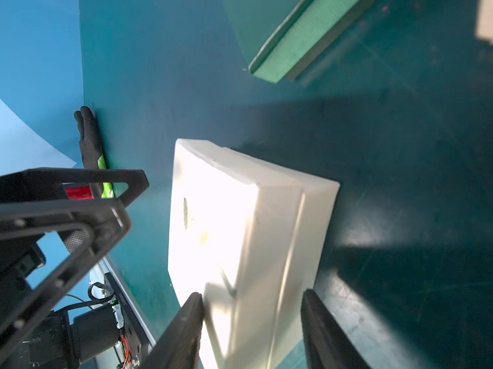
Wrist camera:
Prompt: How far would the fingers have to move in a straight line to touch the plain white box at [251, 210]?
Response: 51 mm.

